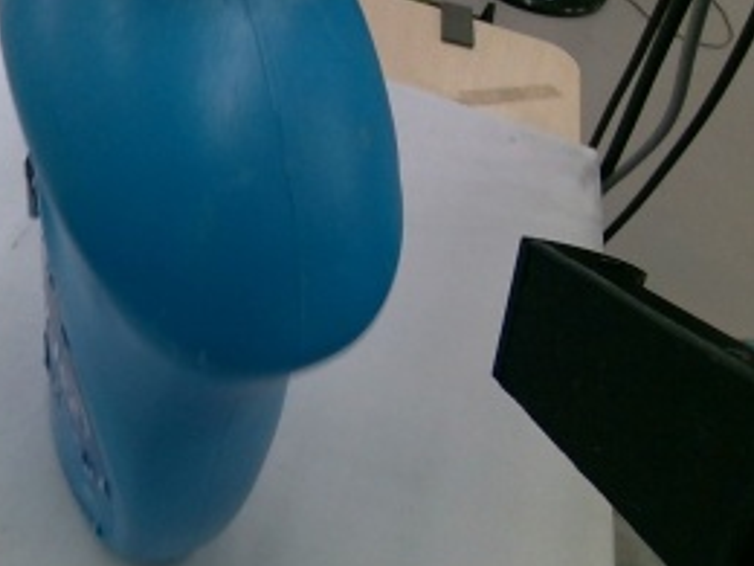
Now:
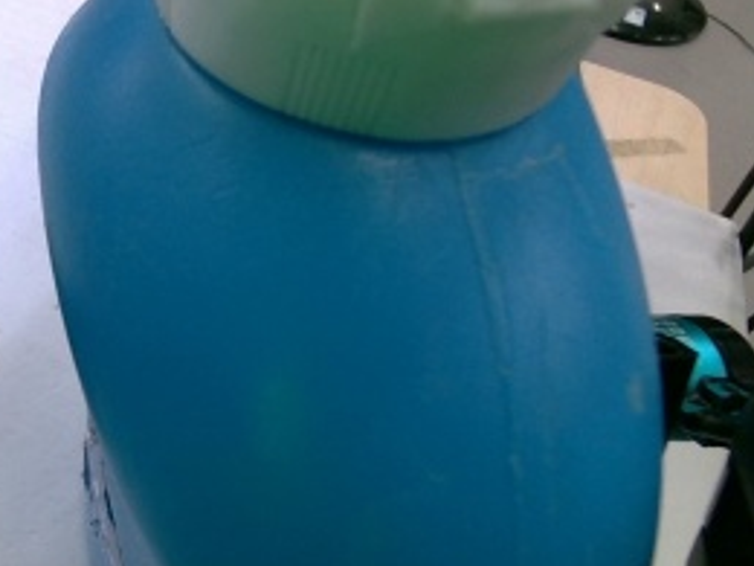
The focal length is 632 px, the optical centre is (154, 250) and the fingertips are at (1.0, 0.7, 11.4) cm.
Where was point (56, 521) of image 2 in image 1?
[24, 422]
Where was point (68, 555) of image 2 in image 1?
[36, 449]
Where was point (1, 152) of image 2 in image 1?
out of view
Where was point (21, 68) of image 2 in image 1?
out of view
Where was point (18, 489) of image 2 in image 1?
out of view
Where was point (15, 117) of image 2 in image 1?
out of view
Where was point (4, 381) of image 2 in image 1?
out of view
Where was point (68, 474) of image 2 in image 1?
[32, 384]
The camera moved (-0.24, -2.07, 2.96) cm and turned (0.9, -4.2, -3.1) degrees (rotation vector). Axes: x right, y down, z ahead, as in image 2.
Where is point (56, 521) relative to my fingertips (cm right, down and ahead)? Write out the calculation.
Match in image 1: (24, 422)
Lens distortion: small
With the camera's turn undone = (24, 422) rotated by (-0.9, 4.2, 3.1) degrees = (62, 424)
Shift in y = 424 − 521 = -97 px
Pixels from centre = 424 − 250 = 174 px
Depth = (focal length × move down − pixels from centre × move ahead) ÷ shift = (632 × (-2.07) − 174 × 2.96) ÷ (-97) = (-1308.24 − 515.04) ÷ (-97) = -1823.28 ÷ (-97) = 18.8 cm
Right of the camera = (x − centre x) × depth ÷ focal length = (56 − 154) × 18.8 ÷ 632 = -2.9 cm
Down from the camera = (y − centre y) × depth ÷ focal length = (521 − 250) × 18.8 ÷ 632 = 8.1 cm
Offset = (right, down, depth) − fingertips = (-2.9, 8.1, 18.8) − (1.0, 0.7, 11.4) = (-3.9, 7.4, 7.4) cm
If I closed now, would that point be between the fingertips? no
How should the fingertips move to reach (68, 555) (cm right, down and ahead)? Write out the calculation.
Match in image 1: (36, 449)
Lens distortion: small
With the camera's turn undone = (36, 449) rotated by (-0.9, 4.2, 3.1) degrees = (72, 452)
Shift in y = 452 − 555 = -103 px
Pixels from centre = 452 − 250 = 202 px
Depth = (focal length × move down − pixels from centre × move ahead) ÷ shift = (632 × (-2.07) − 202 × 2.96) ÷ (-103) = (-1308.24 − 597.92) ÷ (-103) = -1906.16 ÷ (-103) = 18.5 cm
Right of the camera = (x − centre x) × depth ÷ focal length = (68 − 154) × 18.5 ÷ 632 = -2.5 cm
Down from the camera = (y − centre y) × depth ÷ focal length = (555 − 250) × 18.5 ÷ 632 = 8.9 cm
Offset = (right, down, depth) − fingertips = (-2.5, 8.9, 18.5) − (1.0, 0.7, 11.4) = (-3.5, 8.2, 7.1) cm
If I closed now, would that point be between the fingertips? no
